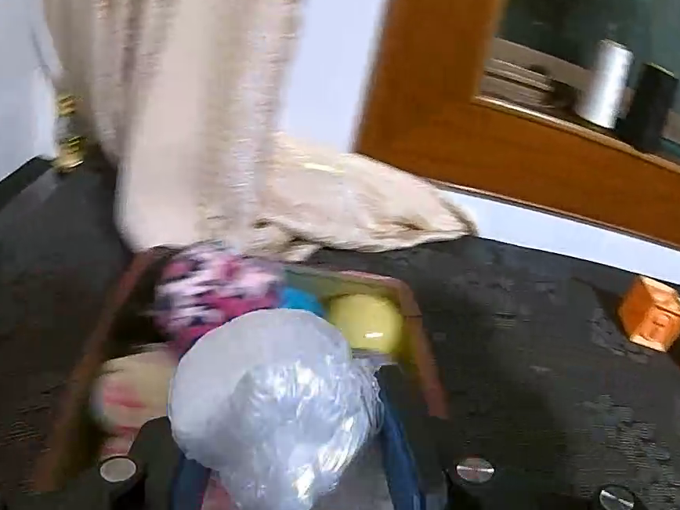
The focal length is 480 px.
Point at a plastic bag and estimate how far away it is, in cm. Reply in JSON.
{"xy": [272, 403], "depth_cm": 9.0}
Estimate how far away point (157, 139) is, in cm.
29.1
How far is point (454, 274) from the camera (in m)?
0.45
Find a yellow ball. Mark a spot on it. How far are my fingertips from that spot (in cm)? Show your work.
Where the fingertips would meet: pixel (297, 377), depth ~ 13.1 cm
Yellow ball: pixel (371, 322), depth ~ 29.2 cm
Ahead = object depth - fingertip depth = 29.2 - 13.1 = 16.1 cm
Right of the fingertips ~ 4.5 cm
Down from the fingertips ~ 0.8 cm
Straight-line distance = sqrt(ahead**2 + right**2 + down**2) = sqrt(16.1**2 + 4.5**2 + 0.8**2) = 16.7 cm
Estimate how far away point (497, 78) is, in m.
0.53
